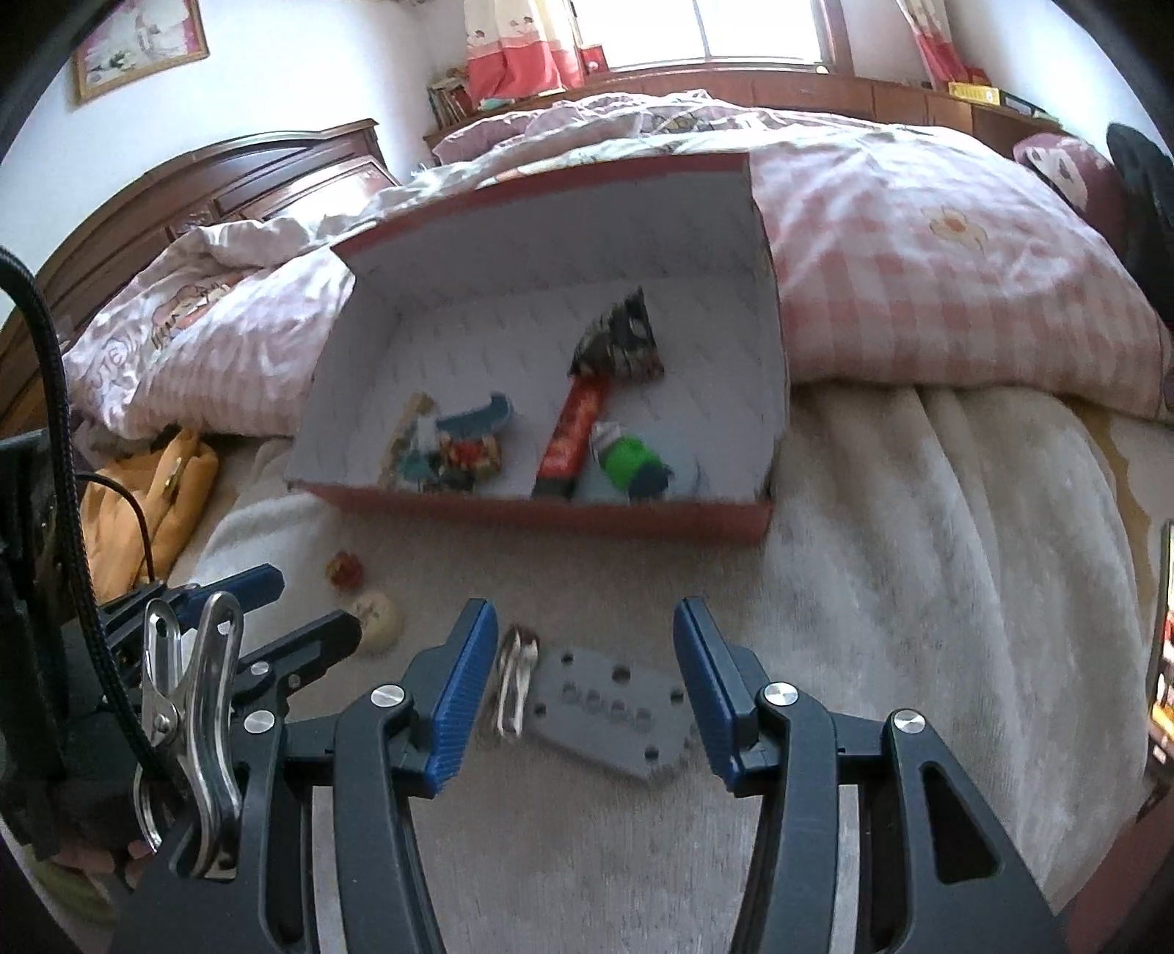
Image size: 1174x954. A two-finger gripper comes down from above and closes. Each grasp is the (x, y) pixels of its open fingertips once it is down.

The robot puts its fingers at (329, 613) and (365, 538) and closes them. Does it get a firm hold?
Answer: No

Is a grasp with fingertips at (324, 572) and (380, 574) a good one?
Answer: Yes

